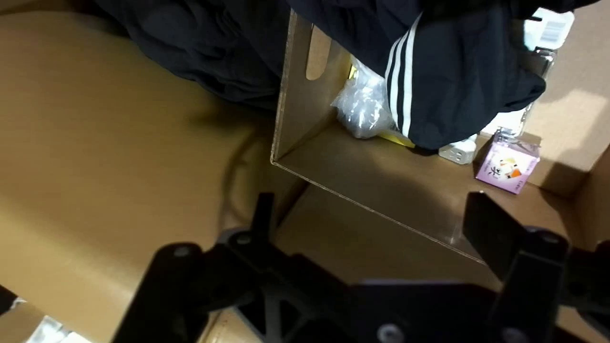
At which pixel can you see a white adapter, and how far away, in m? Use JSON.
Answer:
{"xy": [459, 151], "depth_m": 0.542}

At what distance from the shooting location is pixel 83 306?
0.375 metres

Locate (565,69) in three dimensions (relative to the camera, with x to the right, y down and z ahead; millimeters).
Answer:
(348, -139, 471)

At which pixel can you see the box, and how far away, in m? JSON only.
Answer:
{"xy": [381, 183], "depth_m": 0.466}

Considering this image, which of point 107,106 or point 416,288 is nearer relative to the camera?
point 416,288

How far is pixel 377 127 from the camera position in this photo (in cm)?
52.9

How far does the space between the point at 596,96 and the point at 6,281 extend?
78.3 cm

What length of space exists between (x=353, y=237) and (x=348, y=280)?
64 millimetres

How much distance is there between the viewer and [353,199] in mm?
422

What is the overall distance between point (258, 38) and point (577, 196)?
0.510m

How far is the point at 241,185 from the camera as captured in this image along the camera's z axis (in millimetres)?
438

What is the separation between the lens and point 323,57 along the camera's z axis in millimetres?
438

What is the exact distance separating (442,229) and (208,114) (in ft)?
1.158

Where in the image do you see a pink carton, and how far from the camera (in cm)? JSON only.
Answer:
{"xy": [507, 166], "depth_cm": 49.9}

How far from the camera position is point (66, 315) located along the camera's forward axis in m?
0.396

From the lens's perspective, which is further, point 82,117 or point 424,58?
point 82,117

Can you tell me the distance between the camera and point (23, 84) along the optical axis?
1.552 ft

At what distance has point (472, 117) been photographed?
0.428m

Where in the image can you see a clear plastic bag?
(364,107)

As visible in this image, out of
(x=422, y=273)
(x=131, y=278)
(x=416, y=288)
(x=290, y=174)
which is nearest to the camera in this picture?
(x=416, y=288)

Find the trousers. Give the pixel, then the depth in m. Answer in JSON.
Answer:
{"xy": [457, 80], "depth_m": 0.382}

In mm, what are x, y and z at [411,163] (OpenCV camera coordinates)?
(161, -14, 538)
